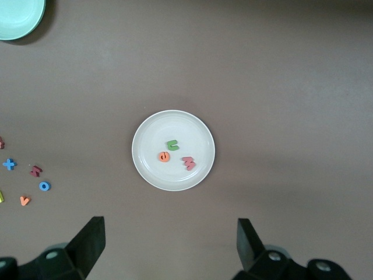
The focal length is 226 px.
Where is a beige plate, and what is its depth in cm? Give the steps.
Position in the image: (169, 175)
Opposite edges: (132, 150), (215, 150)
Size in pixels = 215 − 132 = 83 px
True size ≈ 20.0 cm
Depth = focal length × true size ÷ size in pixels = 226 × 20.0 ÷ 83 = 54.5 cm
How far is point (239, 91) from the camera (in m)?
0.53
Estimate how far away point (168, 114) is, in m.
0.53
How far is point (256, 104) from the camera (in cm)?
53.6
